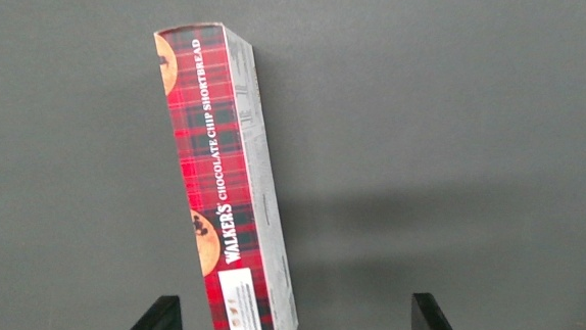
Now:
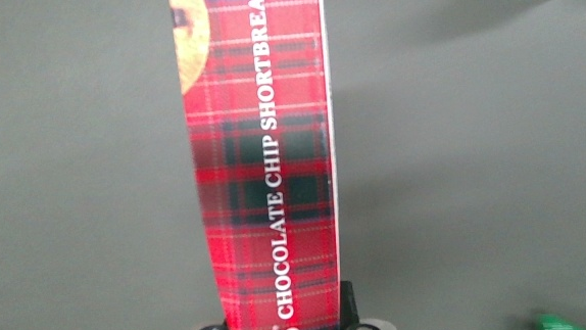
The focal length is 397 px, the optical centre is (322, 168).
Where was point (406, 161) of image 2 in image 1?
[488, 66]
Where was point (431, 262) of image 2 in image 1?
[503, 190]
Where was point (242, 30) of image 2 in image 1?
moved
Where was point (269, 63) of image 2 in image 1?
moved
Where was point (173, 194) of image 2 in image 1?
hidden
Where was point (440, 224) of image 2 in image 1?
[519, 146]
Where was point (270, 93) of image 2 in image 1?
moved
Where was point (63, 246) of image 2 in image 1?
[103, 122]
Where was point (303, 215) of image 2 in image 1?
moved
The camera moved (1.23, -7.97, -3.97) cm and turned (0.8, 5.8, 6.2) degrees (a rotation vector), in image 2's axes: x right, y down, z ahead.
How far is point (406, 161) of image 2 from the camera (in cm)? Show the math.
Match in image 1: (488, 66)
Lens distortion: small
Corrected for the turn = (488, 66) rotated by (-0.8, -5.8, -6.2) degrees = (431, 61)
Parallax in y = 61 - 161 = -100 px
Pixels from centre = 61 - 168 = -107 px
Depth = (focal length × move down - pixels from centre × move ahead) / parallax = (397 × (-7.97) - (-107) × (-3.97)) / (-100) = (-3164.09 - 424.79) / (-100) = -3588.88 / (-100) = 35.9 cm
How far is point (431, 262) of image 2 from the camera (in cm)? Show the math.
Match in image 1: (503, 190)
Lens distortion: small
Corrected for the turn = (503, 190) rotated by (-0.8, -5.8, -6.2) degrees = (458, 178)
Parallax in y = 178 - 262 = -84 px
Pixels from centre = 178 - 168 = 10 px
Depth = (focal length × move down - pixels from centre × move ahead) / parallax = (397 × (-7.97) - 10 × (-3.97)) / (-84) = (-3164.09 - (-39.7)) / (-84) = -3124.39 / (-84) = 37.2 cm
